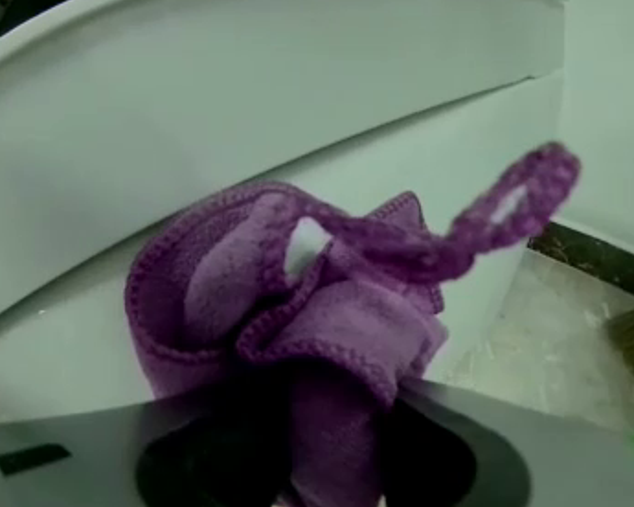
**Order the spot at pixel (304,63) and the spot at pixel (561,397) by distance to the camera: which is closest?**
The spot at pixel (304,63).

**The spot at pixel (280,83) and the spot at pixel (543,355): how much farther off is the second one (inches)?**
13.1 in.

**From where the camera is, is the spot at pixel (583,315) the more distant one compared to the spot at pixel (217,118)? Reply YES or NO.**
YES.

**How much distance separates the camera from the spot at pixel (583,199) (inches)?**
17.0 in.

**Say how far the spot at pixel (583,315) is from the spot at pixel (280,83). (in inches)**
27.1 in.

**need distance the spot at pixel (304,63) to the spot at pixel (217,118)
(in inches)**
1.4 in.

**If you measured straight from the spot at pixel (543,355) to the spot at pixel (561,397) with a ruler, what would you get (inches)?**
3.4 in.

